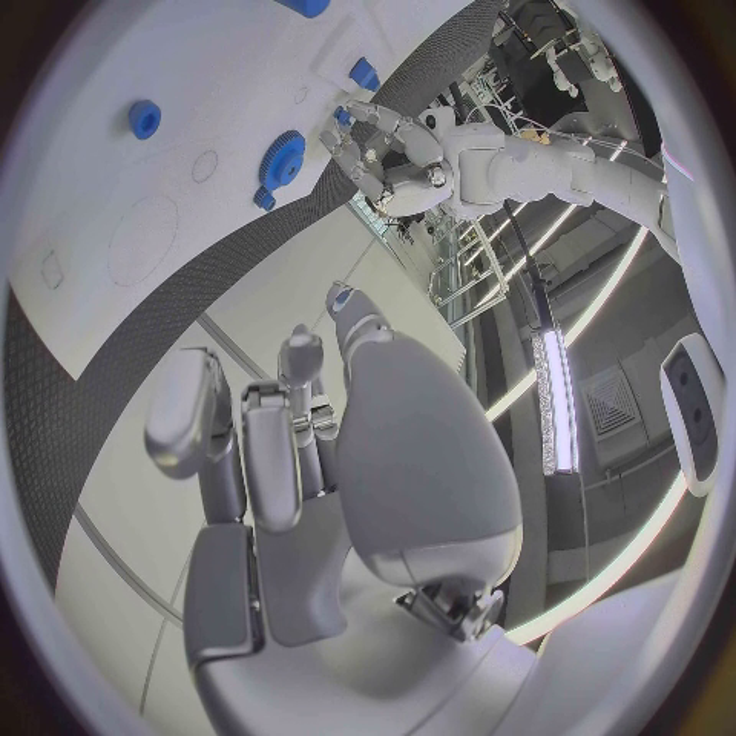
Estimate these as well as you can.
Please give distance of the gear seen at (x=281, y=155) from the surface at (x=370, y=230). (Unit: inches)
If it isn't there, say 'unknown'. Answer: The distance from the gear seen at (x=281, y=155) to the surface at (x=370, y=230) is 34.8 inches.
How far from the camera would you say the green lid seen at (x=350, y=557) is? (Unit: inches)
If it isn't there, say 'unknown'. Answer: unknown
